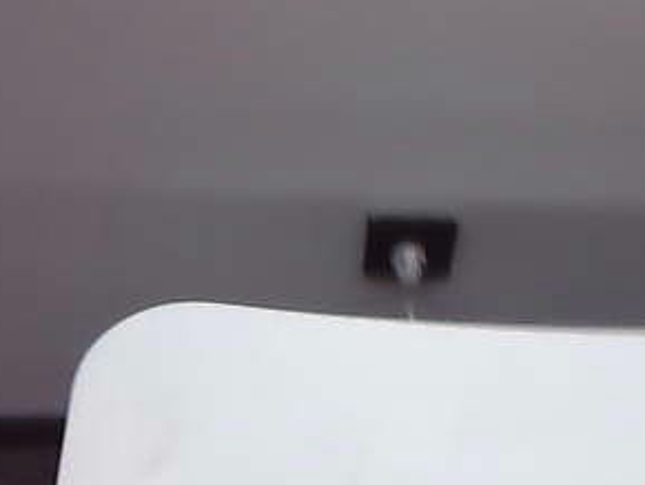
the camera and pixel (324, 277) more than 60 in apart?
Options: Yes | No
No
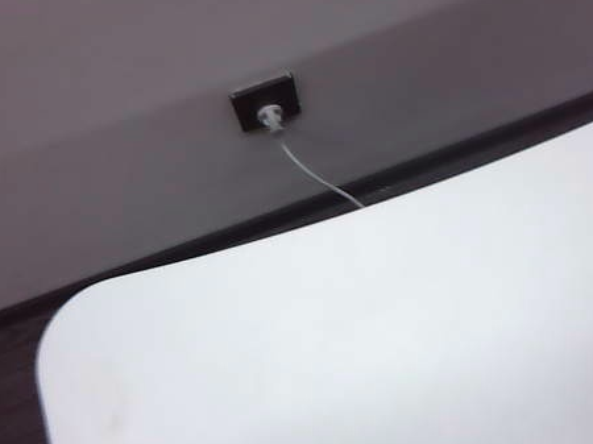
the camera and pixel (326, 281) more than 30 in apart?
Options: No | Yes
No
